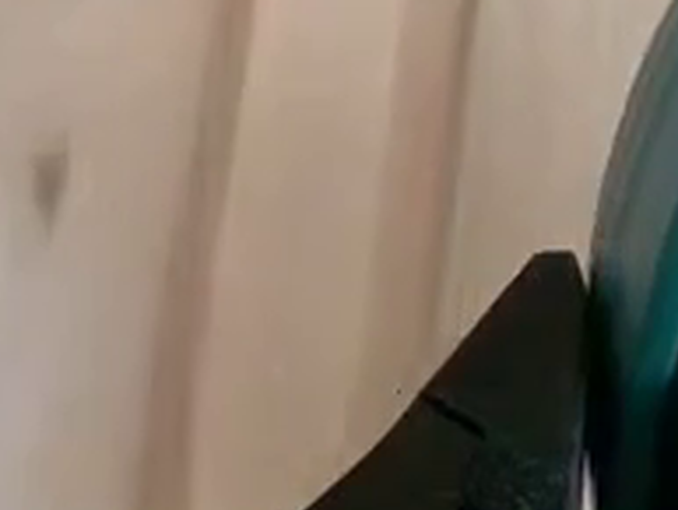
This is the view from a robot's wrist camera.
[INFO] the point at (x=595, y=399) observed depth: 9.2 cm
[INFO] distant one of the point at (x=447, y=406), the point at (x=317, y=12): The point at (x=317, y=12)
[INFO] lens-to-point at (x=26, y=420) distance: 32.4 cm
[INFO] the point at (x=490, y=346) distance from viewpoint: 8.4 cm
